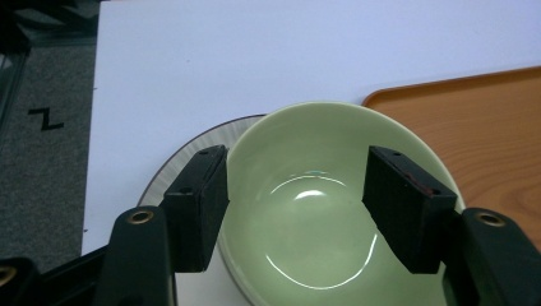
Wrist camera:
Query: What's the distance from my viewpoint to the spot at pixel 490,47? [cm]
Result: 30.3 centimetres
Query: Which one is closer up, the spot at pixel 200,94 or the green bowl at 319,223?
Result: the green bowl at 319,223
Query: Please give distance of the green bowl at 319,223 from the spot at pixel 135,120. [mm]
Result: 167 millimetres
